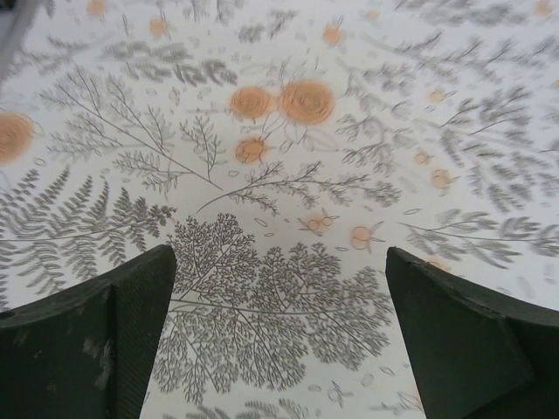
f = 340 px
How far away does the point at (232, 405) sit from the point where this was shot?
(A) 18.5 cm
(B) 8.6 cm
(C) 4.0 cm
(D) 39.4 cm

(A)

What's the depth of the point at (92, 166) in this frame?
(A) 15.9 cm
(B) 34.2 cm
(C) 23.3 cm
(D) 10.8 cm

(C)

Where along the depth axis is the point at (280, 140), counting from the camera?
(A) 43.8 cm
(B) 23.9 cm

(B)

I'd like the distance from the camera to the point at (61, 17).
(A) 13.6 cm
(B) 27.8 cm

(B)

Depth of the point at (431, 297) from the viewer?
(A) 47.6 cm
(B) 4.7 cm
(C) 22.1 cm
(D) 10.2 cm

(D)

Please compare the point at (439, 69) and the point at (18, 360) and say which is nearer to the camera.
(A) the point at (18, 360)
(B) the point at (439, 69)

(A)

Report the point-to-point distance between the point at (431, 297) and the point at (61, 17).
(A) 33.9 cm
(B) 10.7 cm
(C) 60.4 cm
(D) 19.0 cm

(A)

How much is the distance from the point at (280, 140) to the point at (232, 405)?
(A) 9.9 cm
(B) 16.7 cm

(B)

